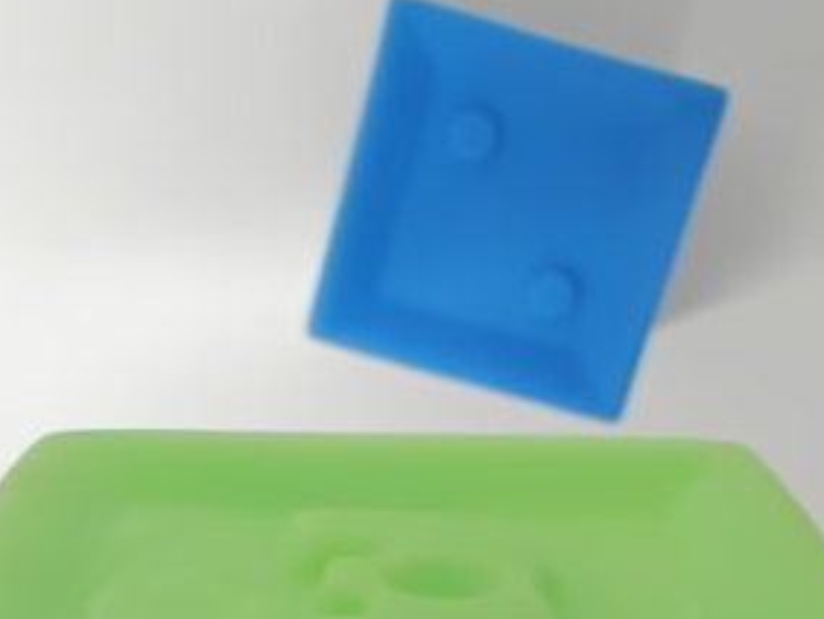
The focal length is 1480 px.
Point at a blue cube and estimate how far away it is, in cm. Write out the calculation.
Location: (527, 167)
Opposite edges: (463, 379), (561, 42)
Size in pixels = √((561 - 463)² + (379 - 42)²) = 351 px
Actual size ≈ 5.4 cm
Depth = focal length · actual size / size in pixels = 1480 · 5.4 / 351 = 22.8 cm
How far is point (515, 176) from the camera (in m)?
0.232
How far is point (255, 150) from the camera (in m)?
0.279
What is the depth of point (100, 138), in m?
0.279
